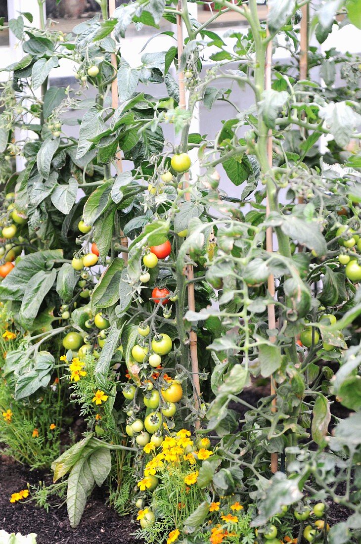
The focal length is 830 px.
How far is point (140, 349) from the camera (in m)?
1.877
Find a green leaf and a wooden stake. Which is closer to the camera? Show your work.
Green leaf: at (78, 490), depth ~ 208.0 cm
Wooden stake: at (271, 247), depth ~ 179.2 cm
Comparison: 179.2 < 208.0
Closer to the camera: wooden stake
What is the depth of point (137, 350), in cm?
188.0
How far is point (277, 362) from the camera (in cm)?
161.5
